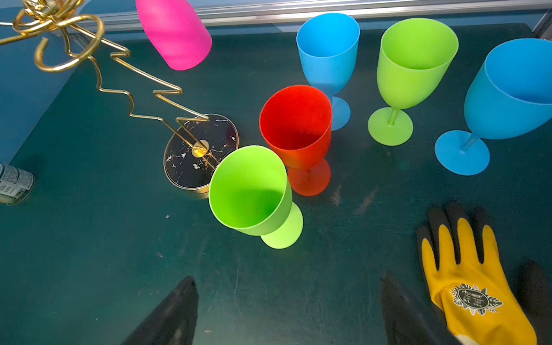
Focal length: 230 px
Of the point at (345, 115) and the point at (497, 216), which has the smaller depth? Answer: point at (497, 216)
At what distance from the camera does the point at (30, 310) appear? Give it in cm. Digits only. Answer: 43.7
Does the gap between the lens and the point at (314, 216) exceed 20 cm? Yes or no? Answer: yes
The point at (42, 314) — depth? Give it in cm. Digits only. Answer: 42.8
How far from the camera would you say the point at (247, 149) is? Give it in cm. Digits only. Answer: 25.9
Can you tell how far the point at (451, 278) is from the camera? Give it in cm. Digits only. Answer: 27.9
